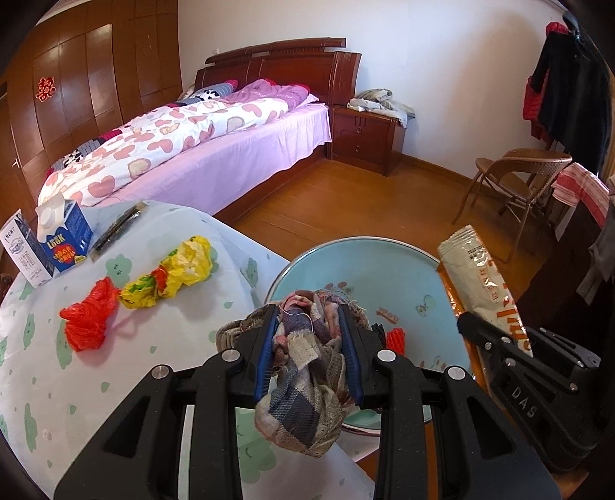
**Is a soft plaid rag in the frame? Write 1 for yes and 0 for no.**
1

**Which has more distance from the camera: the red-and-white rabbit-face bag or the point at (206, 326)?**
not found

